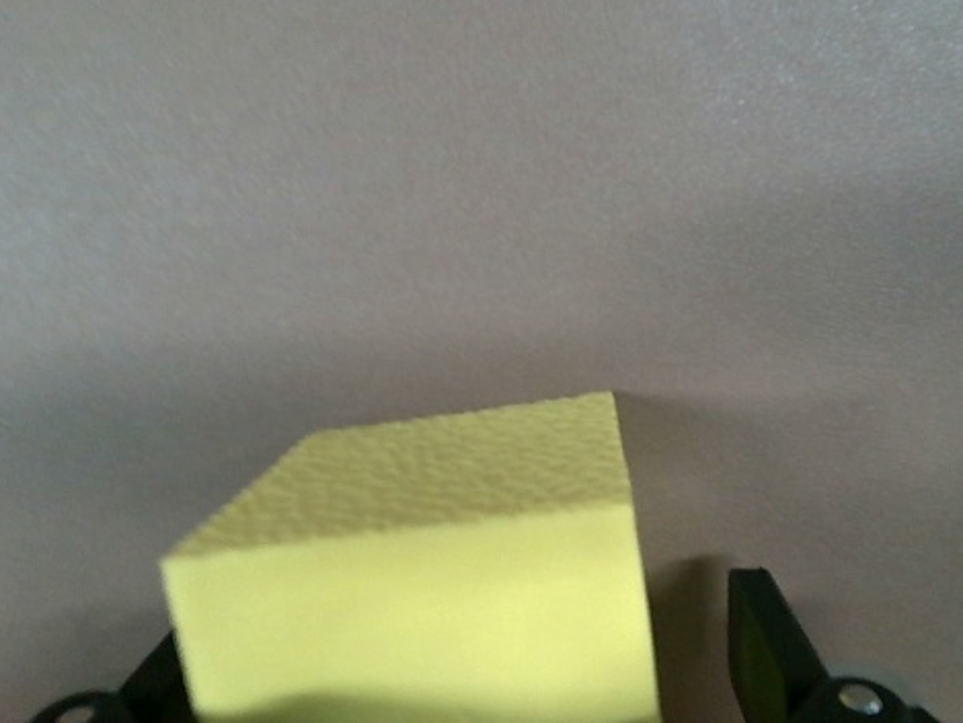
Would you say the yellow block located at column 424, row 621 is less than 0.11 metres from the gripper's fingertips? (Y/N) Y
